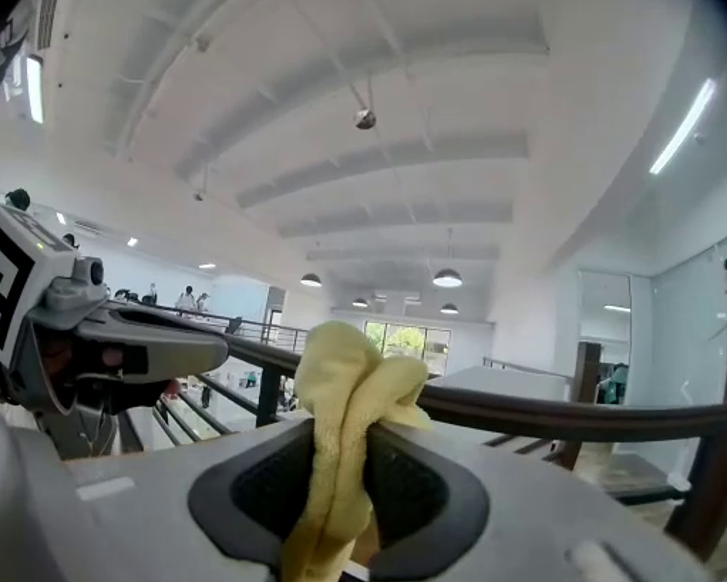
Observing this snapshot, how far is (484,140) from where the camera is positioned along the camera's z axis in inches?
94.23

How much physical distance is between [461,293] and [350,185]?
4221 millimetres

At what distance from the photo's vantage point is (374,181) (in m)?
3.46

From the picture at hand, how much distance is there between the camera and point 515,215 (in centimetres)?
329.6

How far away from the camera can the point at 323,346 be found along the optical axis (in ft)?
0.36

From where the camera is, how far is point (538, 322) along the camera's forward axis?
2633 mm

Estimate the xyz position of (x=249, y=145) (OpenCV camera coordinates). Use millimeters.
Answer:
(-1666, -2262, 2746)

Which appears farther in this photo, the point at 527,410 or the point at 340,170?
the point at 340,170

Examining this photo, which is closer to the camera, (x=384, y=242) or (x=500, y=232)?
(x=500, y=232)

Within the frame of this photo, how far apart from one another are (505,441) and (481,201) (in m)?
3.56

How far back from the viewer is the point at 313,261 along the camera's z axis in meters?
6.27

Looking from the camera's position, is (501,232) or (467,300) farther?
(467,300)

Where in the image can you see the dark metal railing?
[575,419]

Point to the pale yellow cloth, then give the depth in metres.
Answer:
[343,424], 0.090 metres

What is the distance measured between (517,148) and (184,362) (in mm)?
3655

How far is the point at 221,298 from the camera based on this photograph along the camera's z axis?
5351 millimetres

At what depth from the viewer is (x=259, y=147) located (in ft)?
9.23

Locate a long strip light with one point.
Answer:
(685, 127)

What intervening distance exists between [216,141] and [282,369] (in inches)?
145.52

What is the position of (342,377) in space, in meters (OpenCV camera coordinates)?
(-0.010, 0.043, 0.100)
